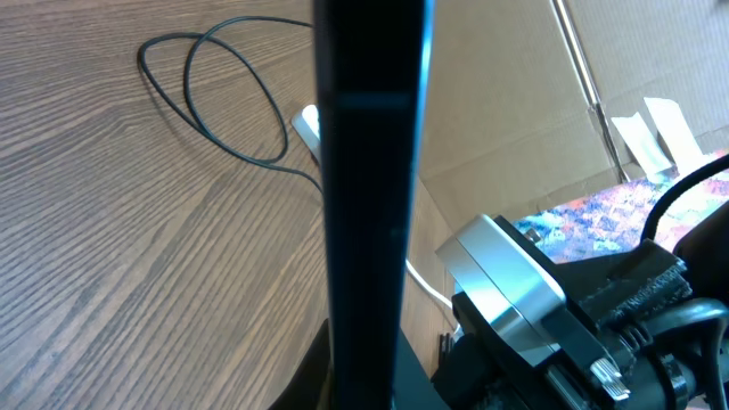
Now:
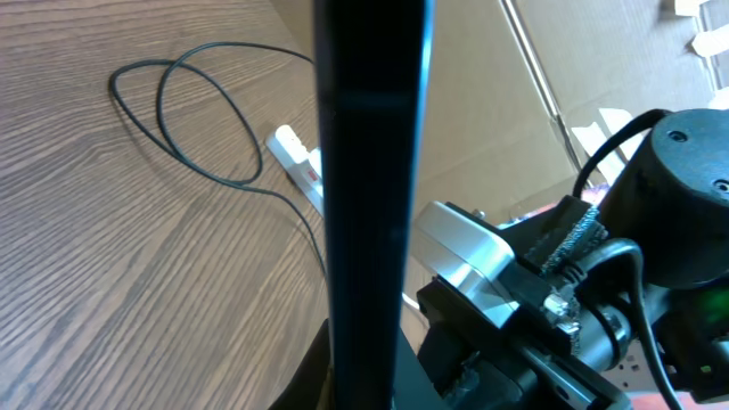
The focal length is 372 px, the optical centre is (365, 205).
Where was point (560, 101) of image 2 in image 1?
[602, 90]
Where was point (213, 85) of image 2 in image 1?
[241, 61]
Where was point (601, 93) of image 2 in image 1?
[648, 81]
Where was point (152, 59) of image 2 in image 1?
[180, 32]
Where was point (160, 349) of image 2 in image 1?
[181, 325]
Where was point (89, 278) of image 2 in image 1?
[113, 251]
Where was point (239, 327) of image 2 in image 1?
[260, 307]
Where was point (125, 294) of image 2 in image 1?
[149, 269]
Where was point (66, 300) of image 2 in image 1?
[91, 271]
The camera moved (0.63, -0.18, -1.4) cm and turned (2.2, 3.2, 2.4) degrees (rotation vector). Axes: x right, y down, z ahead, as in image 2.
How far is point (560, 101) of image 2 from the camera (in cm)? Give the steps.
In image 1: (602, 90)
Lens distortion: small
With the camera's turn undone = (602, 90) rotated by (-2.2, -3.2, -2.4) degrees = (567, 100)
Parallax in x = 567 − 560 = 7 px, too small to triangulate
Depth by eye ≈ 86.9 cm
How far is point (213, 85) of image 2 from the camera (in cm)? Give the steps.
In image 1: (241, 61)
Lens distortion: small
With the camera's turn undone = (241, 61) rotated by (-2.2, -3.2, -2.4) degrees = (214, 80)
Parallax in y = 80 − 85 = -5 px, too small to triangulate
Depth by eye ≈ 51.0 cm
